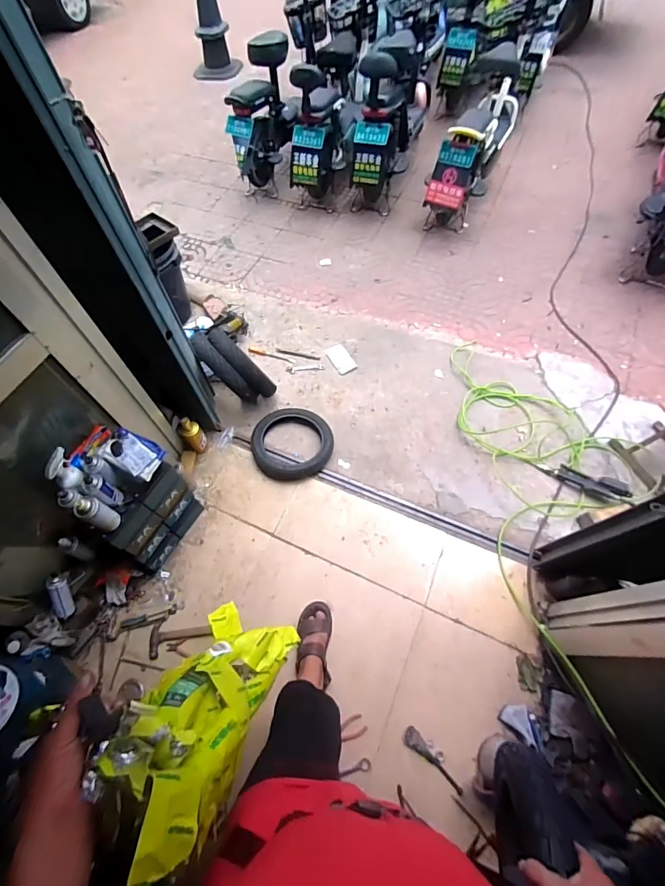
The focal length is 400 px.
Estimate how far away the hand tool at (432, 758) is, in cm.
117.6
